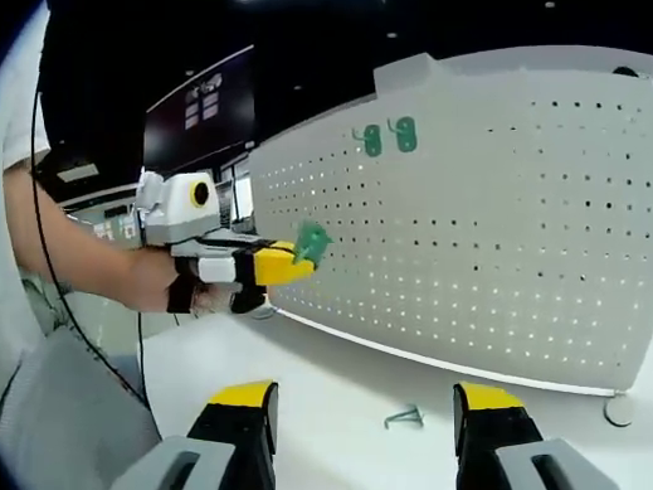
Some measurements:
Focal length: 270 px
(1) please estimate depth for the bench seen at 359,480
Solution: Roughly 17.3 centimeters from the viewpoint.
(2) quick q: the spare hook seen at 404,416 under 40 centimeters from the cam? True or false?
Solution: true
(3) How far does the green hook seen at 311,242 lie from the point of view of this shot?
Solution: It's roughly 21.5 centimeters from the lens.
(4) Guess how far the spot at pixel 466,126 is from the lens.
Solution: Maybe 24.2 centimeters.
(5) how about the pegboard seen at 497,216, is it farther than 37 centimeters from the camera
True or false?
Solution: false
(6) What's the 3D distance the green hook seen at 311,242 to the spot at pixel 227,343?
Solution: About 38.6 centimeters apart.
